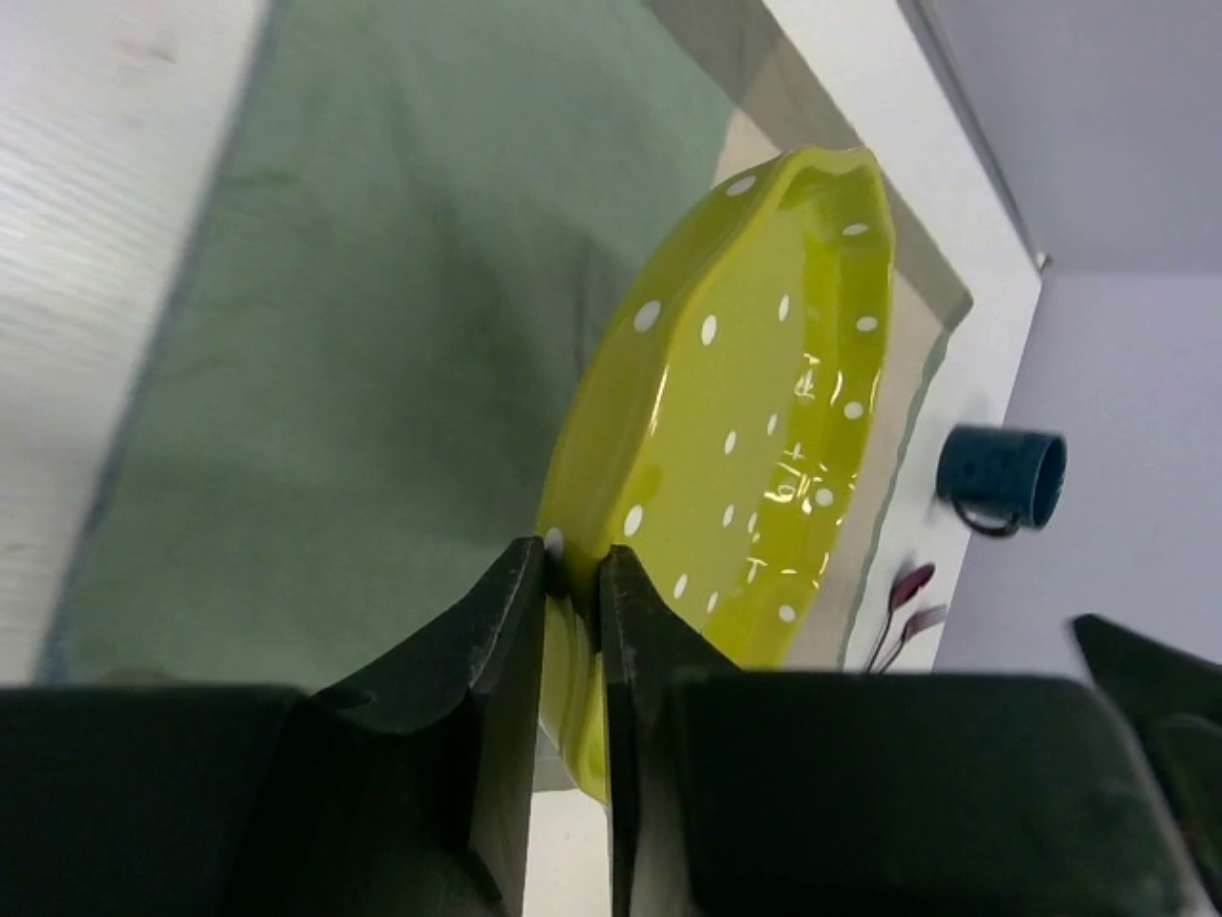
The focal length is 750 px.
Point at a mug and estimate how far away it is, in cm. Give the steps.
Position in the image: (1003, 476)
Opposite edges: (938, 477), (1060, 488)
Apparent size = √((1060 - 938)² + (488 - 477)²) = 122 px
Real size ≈ 11.3 cm
Depth = focal length · real size / apparent size = 750 · 11.3 / 122 = 69.5 cm
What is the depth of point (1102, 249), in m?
0.743
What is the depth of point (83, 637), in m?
0.219
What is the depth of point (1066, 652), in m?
0.780
